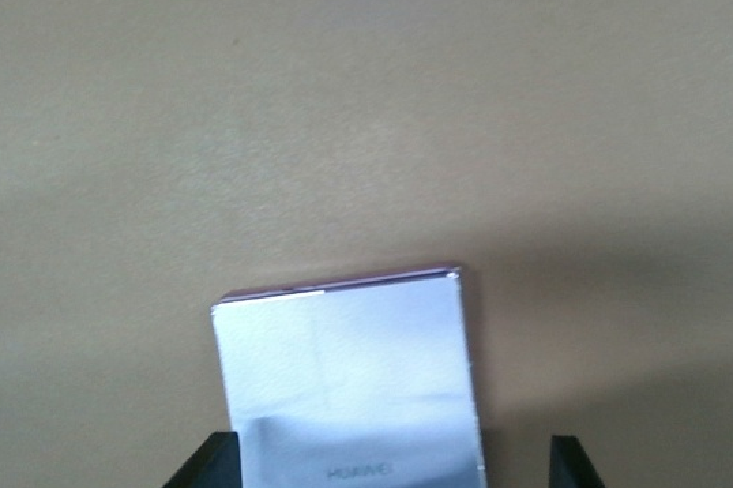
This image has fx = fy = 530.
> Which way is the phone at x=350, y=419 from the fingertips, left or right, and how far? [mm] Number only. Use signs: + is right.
-15
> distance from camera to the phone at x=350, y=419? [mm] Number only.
159
